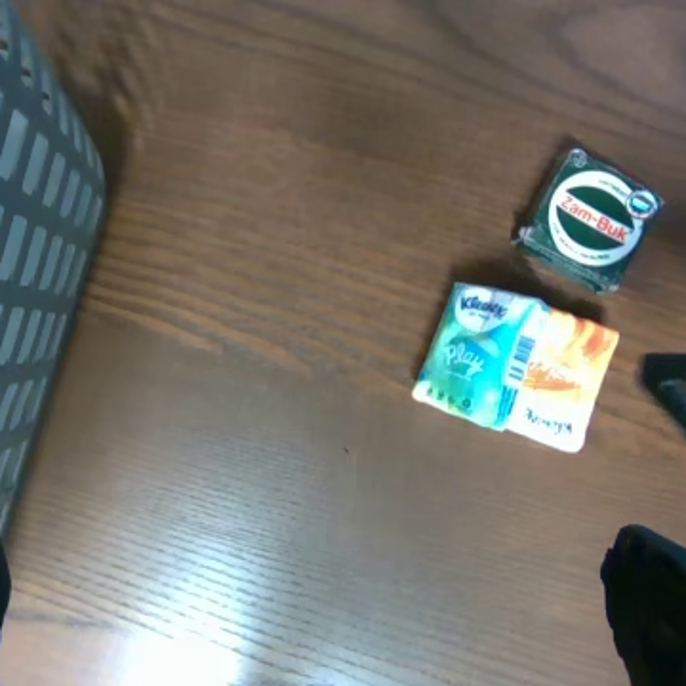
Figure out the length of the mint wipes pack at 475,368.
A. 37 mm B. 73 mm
B

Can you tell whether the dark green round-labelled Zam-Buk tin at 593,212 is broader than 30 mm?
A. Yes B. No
A

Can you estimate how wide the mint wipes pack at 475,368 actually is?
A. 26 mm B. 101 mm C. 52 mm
C

